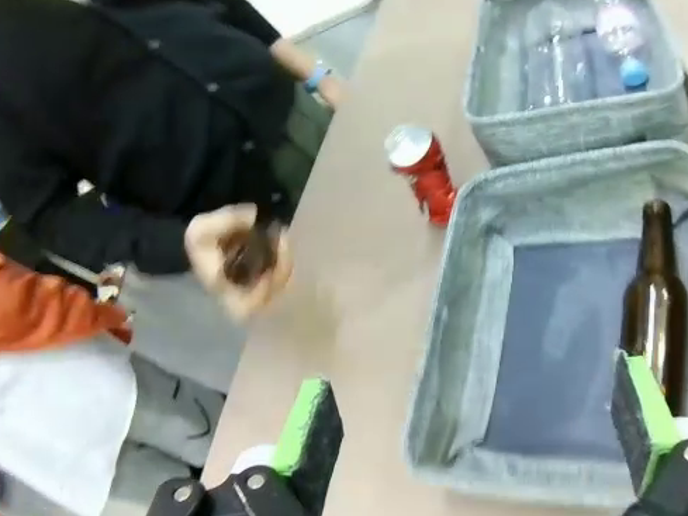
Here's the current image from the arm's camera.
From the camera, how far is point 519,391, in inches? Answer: 16.0 in.
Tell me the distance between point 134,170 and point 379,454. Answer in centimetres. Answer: 47.4 cm.
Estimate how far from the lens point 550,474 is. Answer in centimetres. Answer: 34.6 cm.
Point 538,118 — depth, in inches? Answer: 16.9 in.
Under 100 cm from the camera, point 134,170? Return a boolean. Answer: True
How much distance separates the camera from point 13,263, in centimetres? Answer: 81.5 cm.
